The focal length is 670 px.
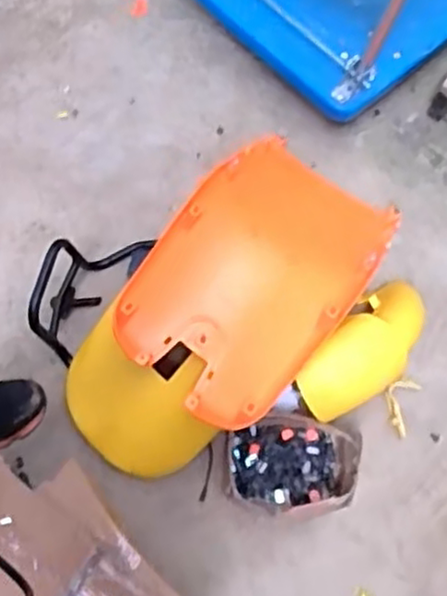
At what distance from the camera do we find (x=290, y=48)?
134.3 centimetres

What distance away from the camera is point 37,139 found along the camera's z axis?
140.3 centimetres

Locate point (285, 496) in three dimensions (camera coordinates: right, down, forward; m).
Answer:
(0.097, 0.320, 1.249)

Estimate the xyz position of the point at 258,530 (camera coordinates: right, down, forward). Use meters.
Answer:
(0.050, 0.366, 1.227)

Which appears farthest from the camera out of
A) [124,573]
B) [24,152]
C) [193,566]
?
[24,152]

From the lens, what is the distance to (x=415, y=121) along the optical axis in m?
1.510

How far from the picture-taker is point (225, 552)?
4.039 feet

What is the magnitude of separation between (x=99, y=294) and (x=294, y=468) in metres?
0.464

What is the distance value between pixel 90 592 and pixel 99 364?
0.366 meters

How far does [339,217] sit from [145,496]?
59.9cm

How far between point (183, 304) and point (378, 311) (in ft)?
1.220

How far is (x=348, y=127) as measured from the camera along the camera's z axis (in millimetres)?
1502

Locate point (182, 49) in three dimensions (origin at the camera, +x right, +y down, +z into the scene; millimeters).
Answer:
(-92, -570, 1464)

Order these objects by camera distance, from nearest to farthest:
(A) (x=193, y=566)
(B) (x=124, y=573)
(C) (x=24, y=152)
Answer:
(B) (x=124, y=573), (A) (x=193, y=566), (C) (x=24, y=152)

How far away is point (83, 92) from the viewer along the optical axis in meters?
1.432

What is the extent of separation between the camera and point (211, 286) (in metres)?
1.093

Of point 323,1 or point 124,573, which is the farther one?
point 323,1

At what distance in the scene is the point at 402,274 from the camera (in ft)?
4.635

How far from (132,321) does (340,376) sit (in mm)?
374

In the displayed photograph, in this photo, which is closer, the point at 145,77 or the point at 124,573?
the point at 124,573

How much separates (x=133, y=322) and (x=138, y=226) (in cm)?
36.5

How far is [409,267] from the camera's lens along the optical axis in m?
1.414
